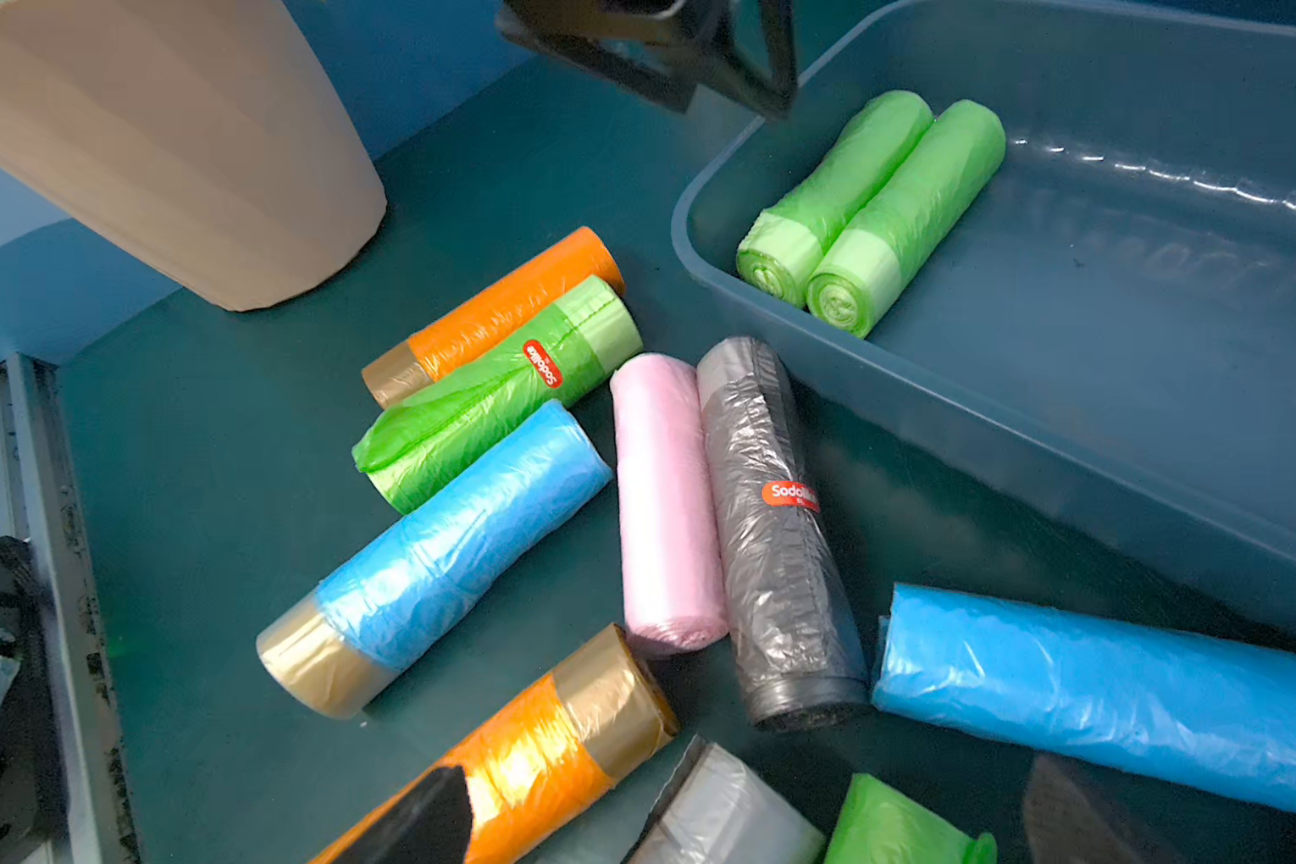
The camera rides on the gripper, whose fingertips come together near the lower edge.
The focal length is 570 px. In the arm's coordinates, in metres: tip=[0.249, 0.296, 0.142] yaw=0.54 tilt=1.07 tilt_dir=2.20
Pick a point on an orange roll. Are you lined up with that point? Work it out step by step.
Orange roll: at (501, 308)
Spot straight below the gripper: (791, 854)
Gap right in the image ≈ -0.148 m
Gap up in the image ≈ 0.247 m
Image right, in the arm's axes = (cos(yaw), sin(yaw)) = (cos(0.54), sin(0.54)) = (0.858, 0.514)
Image up, in the arm's axes = (-sin(yaw), cos(yaw)) = (-0.514, 0.858)
Move = gap right × image right + gap up × image up = -0.148 × (0.858, 0.514) + 0.247 × (-0.514, 0.858) = (-0.254, 0.136) m
Goal = tip + move = (0.249, 0.296) + (-0.254, 0.136) = (-0.005, 0.432) m
Distance to move = √((-0.254)² + 0.136²) = 0.288 m
Lined up (within 0.02 m)? 0.288 ≥ 0.02, so no
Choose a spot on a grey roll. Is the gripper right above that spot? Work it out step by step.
Grey roll: at (800, 665)
Spot straight below the gripper: (791, 854)
Gap right in the image ≈ 0.007 m
Gap up in the image ≈ 0.049 m
Image right, in the arm's axes = (cos(yaw), sin(yaw)) = (cos(0.54), sin(0.54)) = (0.858, 0.514)
Image up, in the arm's axes = (-sin(yaw), cos(yaw)) = (-0.514, 0.858)
Move = gap right × image right + gap up × image up = 0.007 × (0.858, 0.514) + 0.049 × (-0.514, 0.858) = (-0.019, 0.046) m
Goal = tip + move = (0.249, 0.296) + (-0.019, 0.046) = (0.230, 0.342) m
Distance to move = √((-0.019)² + 0.046²) = 0.050 m
Lined up (within 0.02 m)? 0.050 ≥ 0.02, so no
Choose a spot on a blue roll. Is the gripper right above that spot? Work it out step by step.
Blue roll: at (399, 595)
Spot straight below the gripper: (791, 854)
Gap right in the image ≈ -0.160 m
Gap up in the image ≈ 0.088 m
Image right, in the arm's axes = (cos(yaw), sin(yaw)) = (cos(0.54), sin(0.54)) = (0.858, 0.514)
Image up, in the arm's axes = (-sin(yaw), cos(yaw)) = (-0.514, 0.858)
Move = gap right × image right + gap up × image up = -0.160 × (0.858, 0.514) + 0.088 × (-0.514, 0.858) = (-0.183, -0.007) m
Goal = tip + move = (0.249, 0.296) + (-0.183, -0.007) = (0.066, 0.289) m
Distance to move = √((-0.183)² + (-0.007)²) = 0.183 m
Lined up (within 0.02 m)? 0.183 ≥ 0.02, so no
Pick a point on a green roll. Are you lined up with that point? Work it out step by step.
Green roll: at (902, 224)
Spot straight below the gripper: (791, 854)
Gap right in the image ≈ 0.074 m
Gap up in the image ≈ 0.253 m
Image right, in the arm's axes = (cos(yaw), sin(yaw)) = (cos(0.54), sin(0.54)) = (0.858, 0.514)
Image up, in the arm's axes = (-sin(yaw), cos(yaw)) = (-0.514, 0.858)
Move = gap right × image right + gap up × image up = 0.074 × (0.858, 0.514) + 0.253 × (-0.514, 0.858) = (-0.067, 0.255) m
Goal = tip + move = (0.249, 0.296) + (-0.067, 0.255) = (0.182, 0.551) m
Distance to move = √((-0.067)² + 0.255²) = 0.264 m
Lined up (within 0.02 m)? 0.264 ≥ 0.02, so no
